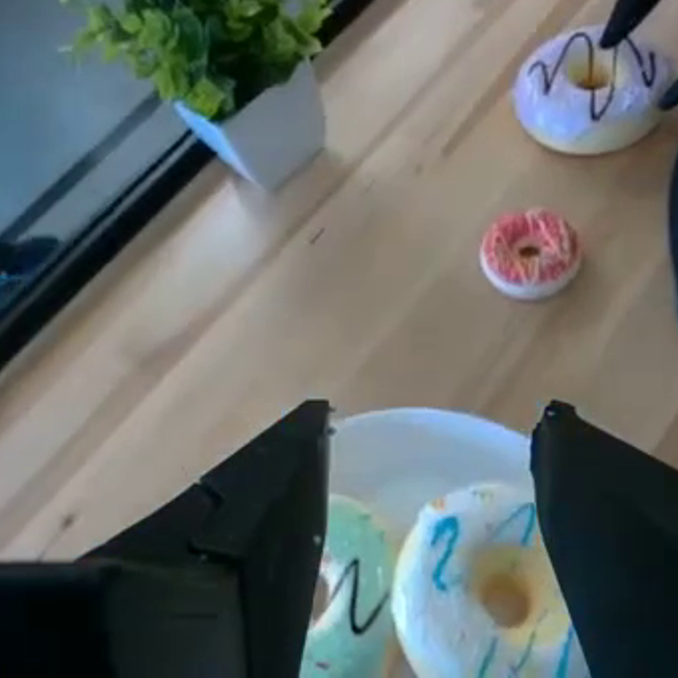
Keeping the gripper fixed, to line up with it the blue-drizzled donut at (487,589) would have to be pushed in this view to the left.
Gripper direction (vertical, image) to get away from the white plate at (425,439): up.
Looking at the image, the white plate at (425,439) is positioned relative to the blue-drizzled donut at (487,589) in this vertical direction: up.
